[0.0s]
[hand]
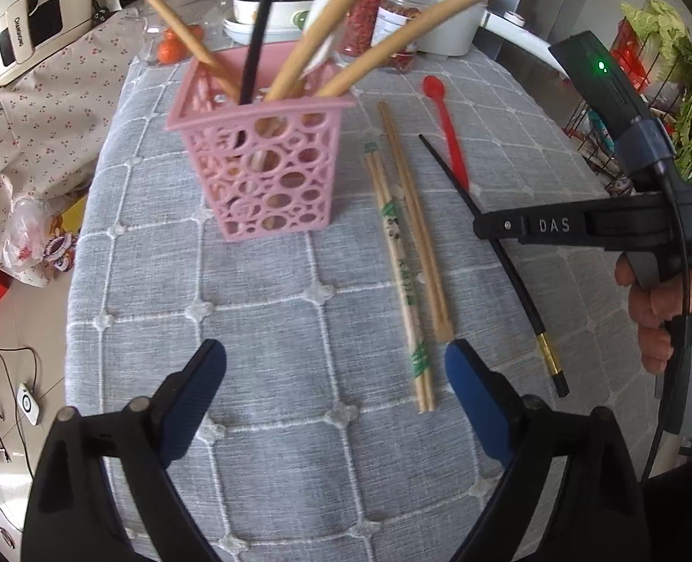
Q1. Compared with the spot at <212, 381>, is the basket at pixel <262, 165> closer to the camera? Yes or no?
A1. no

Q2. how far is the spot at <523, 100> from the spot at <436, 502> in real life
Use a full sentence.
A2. The direct distance between the spot at <436, 502> and the spot at <523, 100> works out to 49.3 cm.

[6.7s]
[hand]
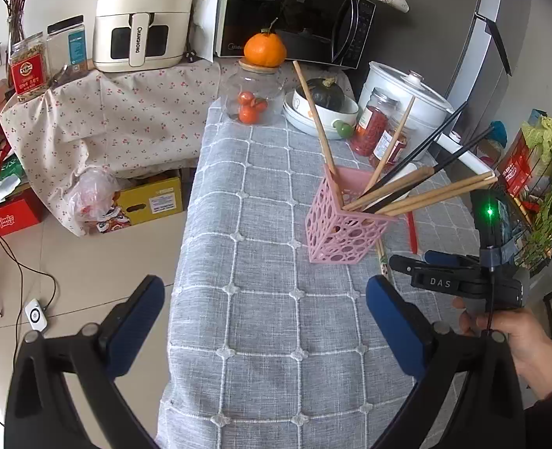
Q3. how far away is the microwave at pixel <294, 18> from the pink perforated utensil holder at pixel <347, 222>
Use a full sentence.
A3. A straight line from the pink perforated utensil holder at pixel <347, 222> to the microwave at pixel <294, 18> would be 50.8 cm long.

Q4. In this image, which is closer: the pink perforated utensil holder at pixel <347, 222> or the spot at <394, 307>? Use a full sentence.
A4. Of the pink perforated utensil holder at pixel <347, 222> and the spot at <394, 307>, nearest the camera position is the spot at <394, 307>.

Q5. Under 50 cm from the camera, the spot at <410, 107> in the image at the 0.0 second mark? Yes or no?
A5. yes

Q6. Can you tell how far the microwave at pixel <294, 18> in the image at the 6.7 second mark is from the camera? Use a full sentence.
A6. The estimated depth of the microwave at pixel <294, 18> in the image at the 6.7 second mark from the camera is 40.9 cm.

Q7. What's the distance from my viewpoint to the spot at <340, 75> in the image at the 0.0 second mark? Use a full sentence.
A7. The camera is separated from the spot at <340, 75> in the image at the 0.0 second mark by 8.8 cm.

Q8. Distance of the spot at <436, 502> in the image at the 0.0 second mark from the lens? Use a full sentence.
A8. Seen from the camera, the spot at <436, 502> in the image at the 0.0 second mark lies at a depth of 12.3 cm.

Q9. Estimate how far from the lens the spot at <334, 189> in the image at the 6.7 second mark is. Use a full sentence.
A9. The distance from the camera to the spot at <334, 189> in the image at the 6.7 second mark is 23.5 cm.

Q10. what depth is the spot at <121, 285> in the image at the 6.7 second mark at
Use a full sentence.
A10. The range from the camera to the spot at <121, 285> in the image at the 6.7 second mark is 49.9 cm.

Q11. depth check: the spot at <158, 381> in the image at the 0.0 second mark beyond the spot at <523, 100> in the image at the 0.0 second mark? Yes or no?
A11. no

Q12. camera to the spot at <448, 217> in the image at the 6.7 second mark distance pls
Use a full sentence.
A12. From where the picture was taken, the spot at <448, 217> in the image at the 6.7 second mark is about 41.7 cm away.

